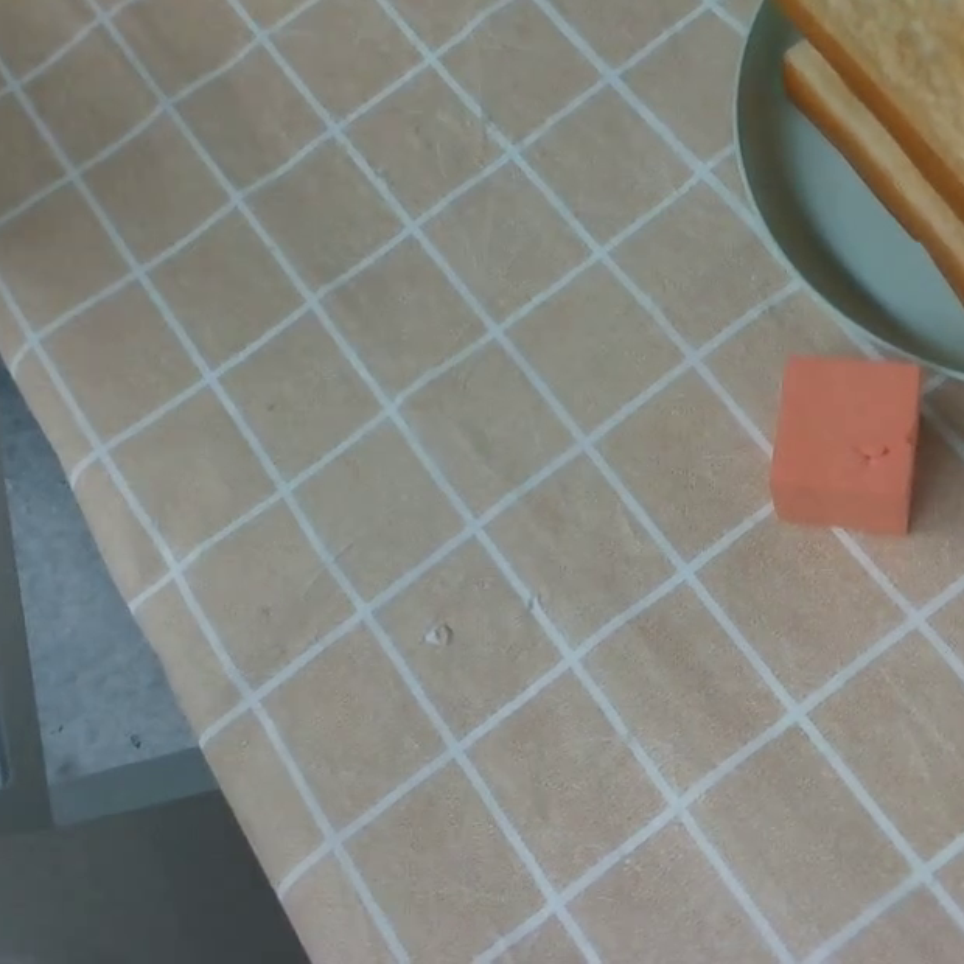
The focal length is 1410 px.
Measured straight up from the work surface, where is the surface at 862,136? It's 0.018 meters up.
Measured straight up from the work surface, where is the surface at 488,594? It's 0.000 meters up.
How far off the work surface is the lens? It's 0.371 meters up.
